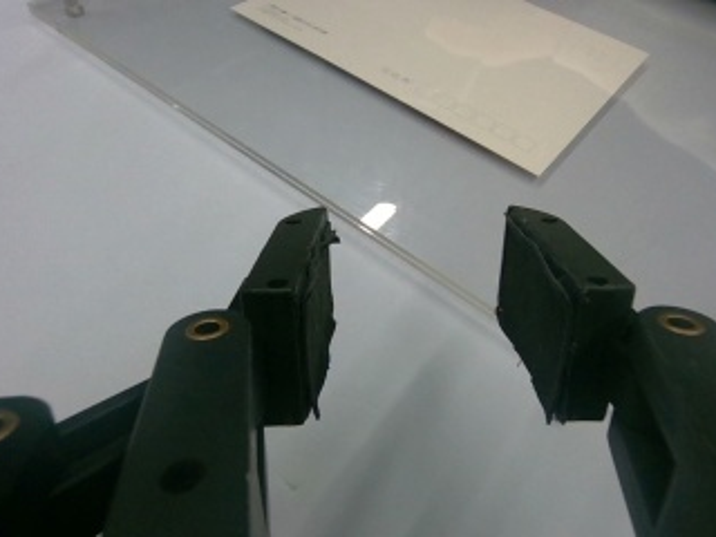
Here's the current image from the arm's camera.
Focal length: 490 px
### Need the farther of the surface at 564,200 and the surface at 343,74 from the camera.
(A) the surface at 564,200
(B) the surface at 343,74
B

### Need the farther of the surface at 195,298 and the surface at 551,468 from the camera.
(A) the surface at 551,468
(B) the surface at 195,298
B

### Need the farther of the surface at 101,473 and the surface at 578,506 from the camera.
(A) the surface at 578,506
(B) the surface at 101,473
A

